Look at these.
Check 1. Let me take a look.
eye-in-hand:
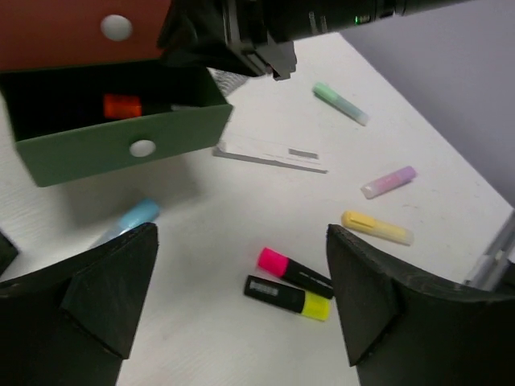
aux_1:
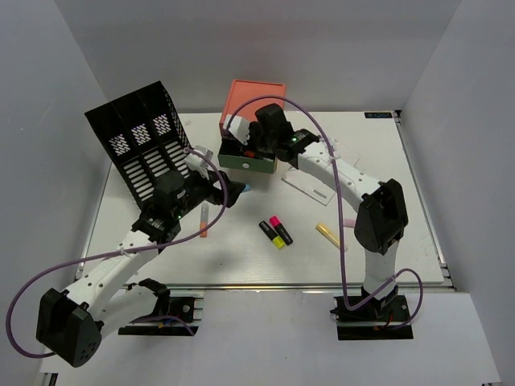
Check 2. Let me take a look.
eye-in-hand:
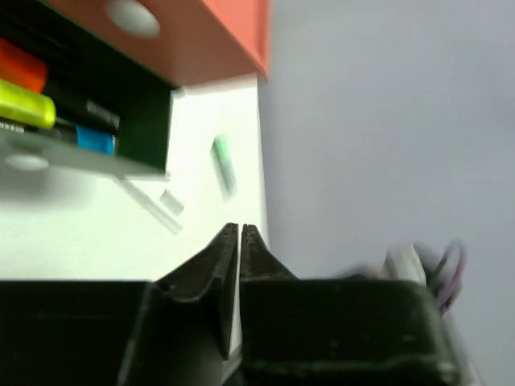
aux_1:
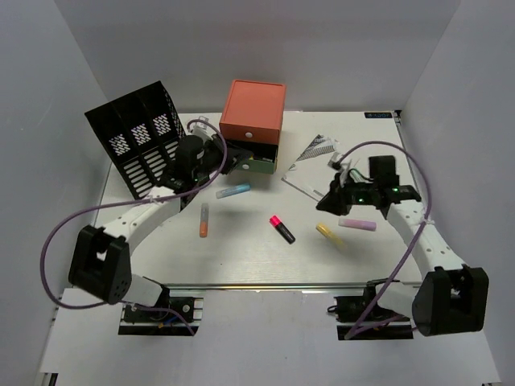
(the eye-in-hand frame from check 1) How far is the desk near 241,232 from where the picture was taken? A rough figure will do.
405 millimeters.
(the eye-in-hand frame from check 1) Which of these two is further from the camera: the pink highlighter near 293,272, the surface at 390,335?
The pink highlighter near 293,272.
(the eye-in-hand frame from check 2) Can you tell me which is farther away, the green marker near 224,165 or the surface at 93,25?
The green marker near 224,165.
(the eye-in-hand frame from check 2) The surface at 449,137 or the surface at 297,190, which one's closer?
The surface at 449,137.
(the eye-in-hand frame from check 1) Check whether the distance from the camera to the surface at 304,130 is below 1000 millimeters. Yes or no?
Yes.
